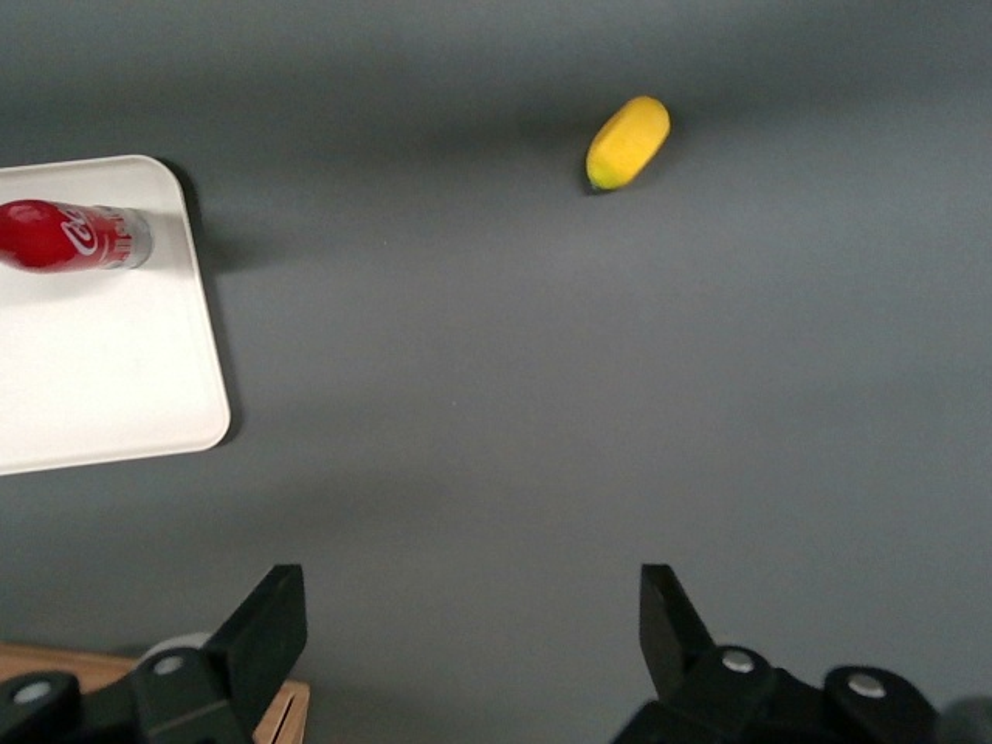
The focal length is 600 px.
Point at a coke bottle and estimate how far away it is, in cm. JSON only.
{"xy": [70, 236], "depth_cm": 41.9}
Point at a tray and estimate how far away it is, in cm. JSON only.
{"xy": [109, 374], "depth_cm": 54.8}
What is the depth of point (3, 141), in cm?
50.5
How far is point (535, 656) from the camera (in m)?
0.638
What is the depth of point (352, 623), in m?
0.616
